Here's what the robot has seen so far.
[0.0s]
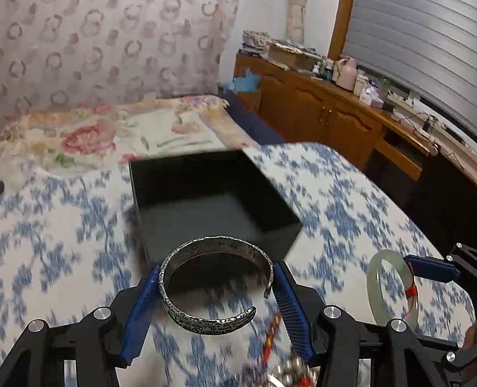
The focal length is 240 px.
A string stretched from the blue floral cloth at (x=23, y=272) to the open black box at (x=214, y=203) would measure 0.226 meters.
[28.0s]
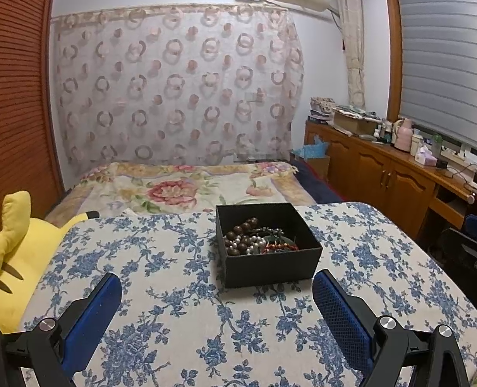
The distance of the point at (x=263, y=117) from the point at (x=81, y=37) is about 1.882 meters.
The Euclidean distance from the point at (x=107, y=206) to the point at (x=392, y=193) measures 1.654 meters.
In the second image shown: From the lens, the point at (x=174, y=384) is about 0.166 meters away.
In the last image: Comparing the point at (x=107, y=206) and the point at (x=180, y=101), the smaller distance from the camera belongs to the point at (x=107, y=206).
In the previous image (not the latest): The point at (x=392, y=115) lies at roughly 1.264 meters from the camera.
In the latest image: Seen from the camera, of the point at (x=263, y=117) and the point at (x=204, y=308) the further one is the point at (x=263, y=117).
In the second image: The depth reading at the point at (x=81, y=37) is 1.417 meters.
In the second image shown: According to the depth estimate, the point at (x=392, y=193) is 1.341 meters from the camera.
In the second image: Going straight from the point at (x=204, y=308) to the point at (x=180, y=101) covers 1.994 meters.
